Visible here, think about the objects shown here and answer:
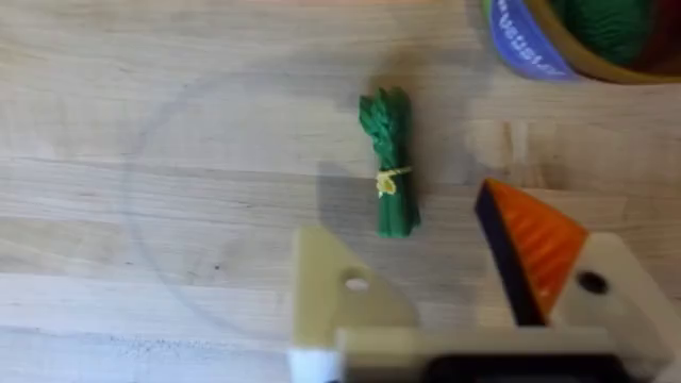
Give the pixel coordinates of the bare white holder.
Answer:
[341, 293]

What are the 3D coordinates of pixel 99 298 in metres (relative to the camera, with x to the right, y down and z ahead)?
(-0.182, 0.079, 0.296)

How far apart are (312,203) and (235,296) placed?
0.091 meters

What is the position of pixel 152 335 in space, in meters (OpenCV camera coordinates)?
(-0.141, 0.107, 0.296)

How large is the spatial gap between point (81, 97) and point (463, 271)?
1.019 ft

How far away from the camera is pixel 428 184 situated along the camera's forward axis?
280mm

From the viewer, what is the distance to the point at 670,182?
0.275m

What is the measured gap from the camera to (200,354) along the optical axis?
0.296 meters

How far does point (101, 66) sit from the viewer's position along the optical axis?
28.7cm

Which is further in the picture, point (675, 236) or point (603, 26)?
point (675, 236)

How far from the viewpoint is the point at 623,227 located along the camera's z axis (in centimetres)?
27.7

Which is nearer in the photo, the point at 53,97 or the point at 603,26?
the point at 603,26

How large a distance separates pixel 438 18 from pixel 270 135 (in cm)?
14.7

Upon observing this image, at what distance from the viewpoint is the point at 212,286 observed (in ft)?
0.958

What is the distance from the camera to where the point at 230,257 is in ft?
0.951

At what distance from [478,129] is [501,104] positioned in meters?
0.024

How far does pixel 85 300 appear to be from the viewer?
0.296m
